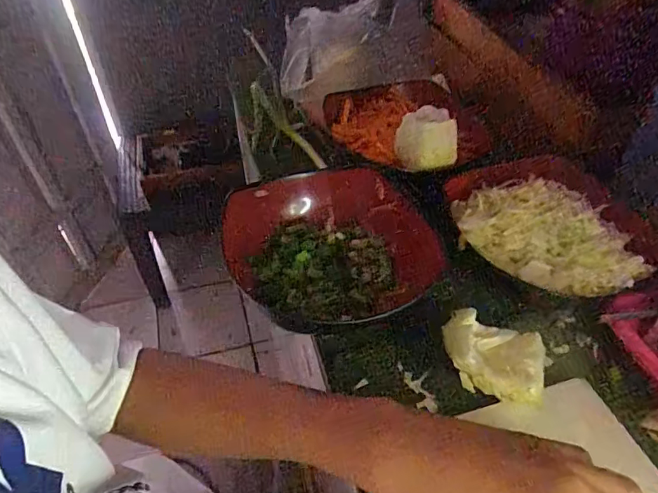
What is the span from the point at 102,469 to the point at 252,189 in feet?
0.828

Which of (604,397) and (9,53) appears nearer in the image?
(9,53)

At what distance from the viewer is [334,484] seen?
517 millimetres

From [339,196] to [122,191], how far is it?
0.197 metres

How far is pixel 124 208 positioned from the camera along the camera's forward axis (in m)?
0.376

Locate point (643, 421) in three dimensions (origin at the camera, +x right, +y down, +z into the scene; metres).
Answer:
(0.238, 0.133, 0.353)

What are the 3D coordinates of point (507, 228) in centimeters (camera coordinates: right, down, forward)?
(16.4, -1.7, 42.7)

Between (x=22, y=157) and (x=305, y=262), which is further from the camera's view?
(x=305, y=262)

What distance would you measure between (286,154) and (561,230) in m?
0.358

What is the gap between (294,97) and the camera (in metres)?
0.621

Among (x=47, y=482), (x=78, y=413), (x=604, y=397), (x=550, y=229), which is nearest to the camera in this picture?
(x=47, y=482)

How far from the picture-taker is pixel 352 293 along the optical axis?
1.408 feet

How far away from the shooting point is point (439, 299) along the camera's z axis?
43.2 centimetres

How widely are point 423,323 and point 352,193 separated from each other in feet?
0.470

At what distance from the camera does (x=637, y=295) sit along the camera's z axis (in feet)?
1.318

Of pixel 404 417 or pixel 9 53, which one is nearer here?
pixel 9 53

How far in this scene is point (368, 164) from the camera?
0.470m

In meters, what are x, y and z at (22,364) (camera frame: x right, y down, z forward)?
(-0.149, 0.057, 0.227)

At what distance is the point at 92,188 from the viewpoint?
1.144 feet

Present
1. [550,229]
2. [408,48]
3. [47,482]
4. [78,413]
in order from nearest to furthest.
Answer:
1. [47,482]
2. [78,413]
3. [550,229]
4. [408,48]

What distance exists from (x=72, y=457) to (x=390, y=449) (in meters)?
0.177

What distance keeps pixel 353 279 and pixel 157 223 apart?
0.181m

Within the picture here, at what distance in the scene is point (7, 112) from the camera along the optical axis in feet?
0.908
